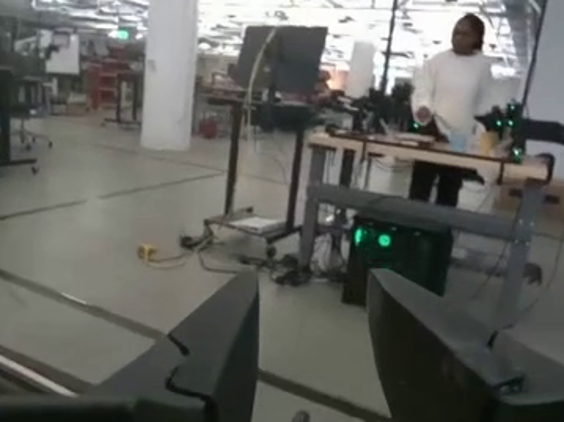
Query: Is the spot at <57, 104> farther from the camera than the spot at <308, 36>? True or false?
Result: True
Query: Please determine whether the spot at <483, 311> is closer to the camera than the spot at <341, 124>. True or false?
Result: True
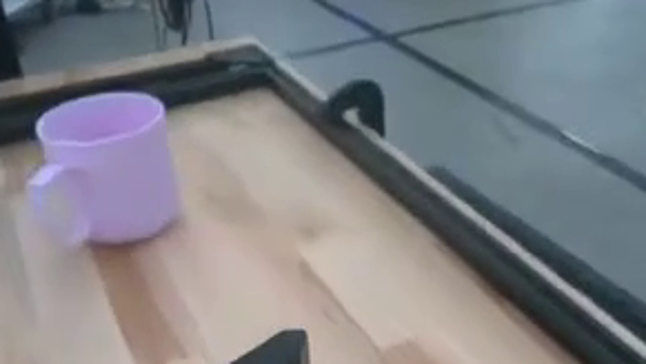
Query: Is the spot at <258, 21> farther from the camera than the spot at <633, 98>? True or false?
Result: True
Query: Please determine whether the spot at <627, 87> is closer to the camera than the spot at <5, 129>. True or false?
Result: False
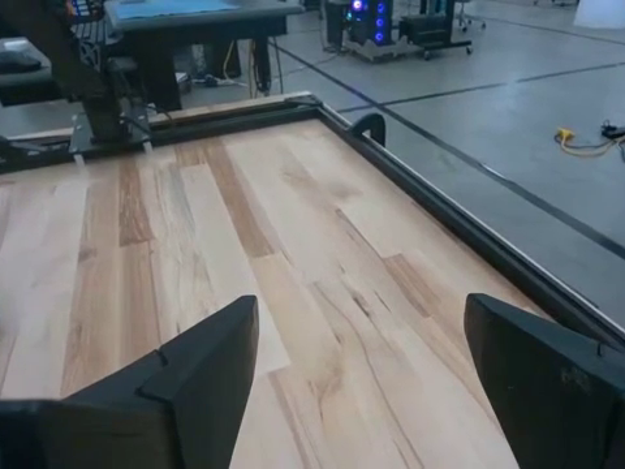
Query: Is the spot at <590, 213> farther from the camera than the spot at <233, 327>? True or false?
Result: True
Query: Please determine whether the spot at <507, 113> is closer to the camera than the spot at <310, 269>. True or false?
Result: False
